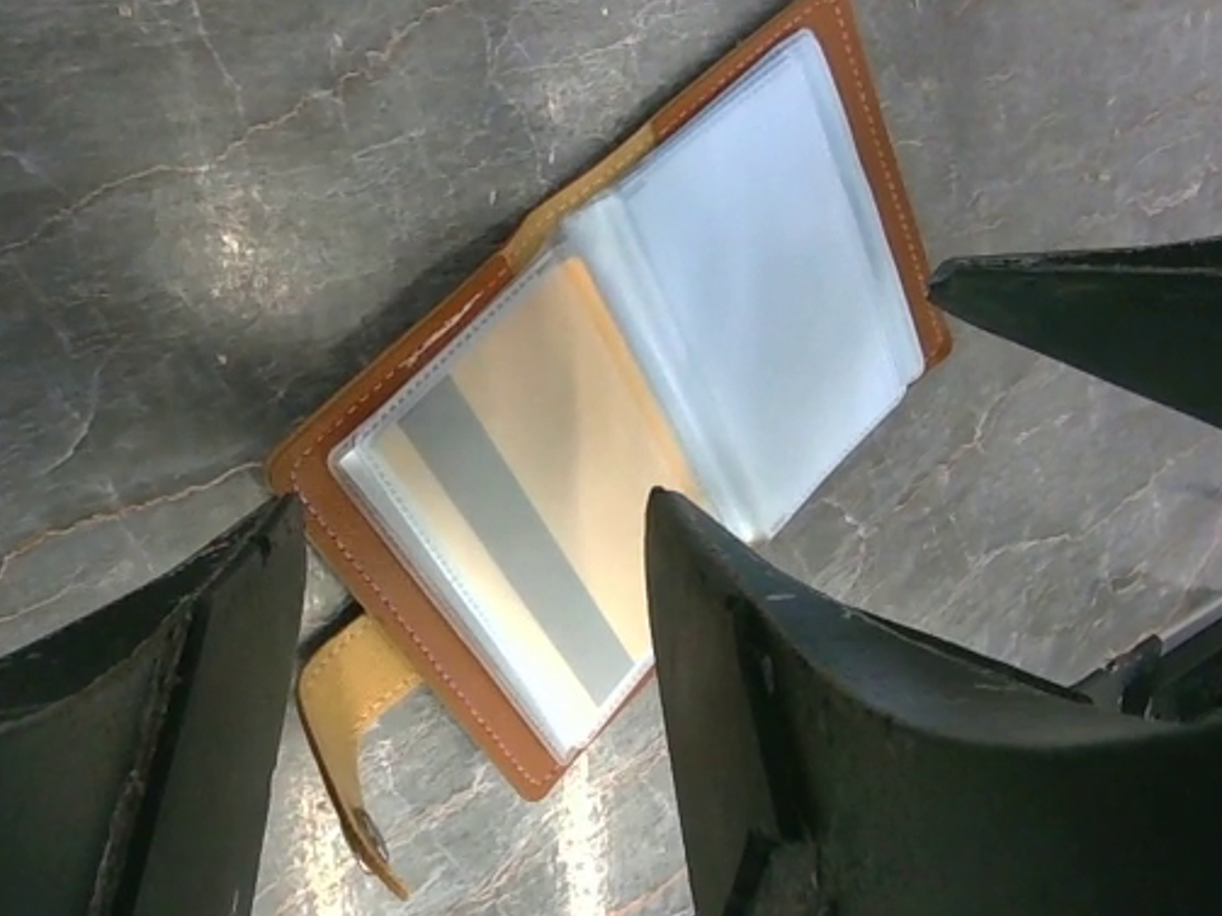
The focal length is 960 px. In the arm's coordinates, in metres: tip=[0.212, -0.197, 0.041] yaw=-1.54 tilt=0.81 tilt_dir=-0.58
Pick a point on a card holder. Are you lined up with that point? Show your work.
Card holder: at (744, 419)
Where the gripper would land if lowered vertically: (413, 489)
Offset right in the picture ≈ 0.084 m
Offset up in the picture ≈ 0.000 m
Picture right, in the arm's axes = (cos(yaw), sin(yaw)) = (cos(-1.54), sin(-1.54)) = (0.031, -1.000)
Picture up, in the arm's axes = (-sin(yaw), cos(yaw)) = (1.000, 0.031)
Move = offset right × picture right + offset up × picture up = 0.084 × (0.031, -1.000) + 0.000 × (1.000, 0.031) = (0.003, -0.084) m
Target = tip + move = (0.212, -0.197) + (0.003, -0.084) = (0.215, -0.281) m
Distance to move = √(0.003² + (-0.084)²) = 0.084 m
Lined up (within 0.02 m)? 0.084 ≥ 0.02, so no
